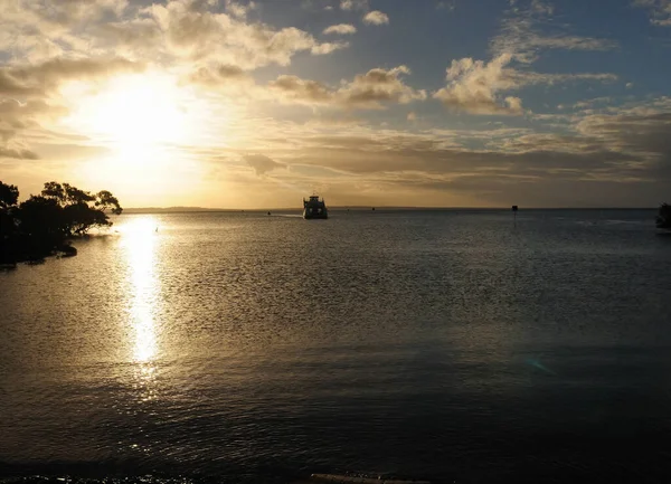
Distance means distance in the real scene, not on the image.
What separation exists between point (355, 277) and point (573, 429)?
41051 mm

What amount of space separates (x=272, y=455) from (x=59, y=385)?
1122 centimetres

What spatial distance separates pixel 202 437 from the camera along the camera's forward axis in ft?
54.1

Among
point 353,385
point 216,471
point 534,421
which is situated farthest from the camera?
point 353,385

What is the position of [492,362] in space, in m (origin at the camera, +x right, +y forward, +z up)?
(7.08, 24.59, -5.44)

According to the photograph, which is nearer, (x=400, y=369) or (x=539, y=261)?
(x=400, y=369)

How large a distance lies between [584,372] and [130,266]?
216 ft

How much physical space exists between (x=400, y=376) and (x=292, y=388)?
15.2 ft

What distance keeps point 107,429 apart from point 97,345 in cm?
1266

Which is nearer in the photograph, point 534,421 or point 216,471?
point 216,471

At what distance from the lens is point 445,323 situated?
33.3 metres

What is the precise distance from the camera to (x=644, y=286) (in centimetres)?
4941

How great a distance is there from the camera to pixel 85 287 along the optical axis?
5234 centimetres

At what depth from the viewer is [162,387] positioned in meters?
21.5

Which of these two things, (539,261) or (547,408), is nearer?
(547,408)

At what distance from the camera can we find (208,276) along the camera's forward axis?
61094mm

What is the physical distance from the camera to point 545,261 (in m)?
74.9

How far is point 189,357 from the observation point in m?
26.2

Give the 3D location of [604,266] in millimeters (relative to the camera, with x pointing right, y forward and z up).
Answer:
(32983, 66938, -3017)

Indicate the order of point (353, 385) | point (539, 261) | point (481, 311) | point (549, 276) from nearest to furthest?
1. point (353, 385)
2. point (481, 311)
3. point (549, 276)
4. point (539, 261)

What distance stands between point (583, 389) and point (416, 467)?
9.50 meters

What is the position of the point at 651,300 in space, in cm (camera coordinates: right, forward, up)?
(2413, 4169, -444)

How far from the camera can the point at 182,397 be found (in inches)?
797
